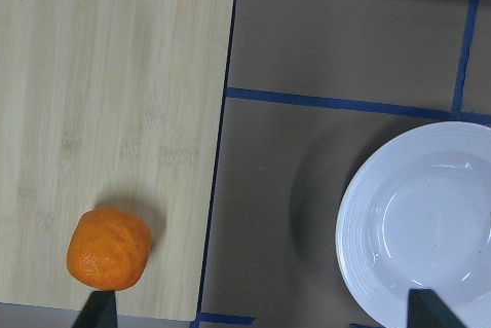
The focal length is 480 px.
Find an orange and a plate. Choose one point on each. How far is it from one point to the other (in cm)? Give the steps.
Orange: pixel (109, 249), depth ≈ 41.4 cm
Plate: pixel (439, 230), depth ≈ 50.0 cm
Gap in the image plane ≈ 32.6 cm
Depth gap = 50.0 - 41.4 = 8.6 cm
Distance = √(gap in the image plane² + depth gap²) = √(32.6² + 8.6²) = 33.7 cm
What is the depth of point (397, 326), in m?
0.482
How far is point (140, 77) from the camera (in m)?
0.462
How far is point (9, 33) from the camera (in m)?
0.454
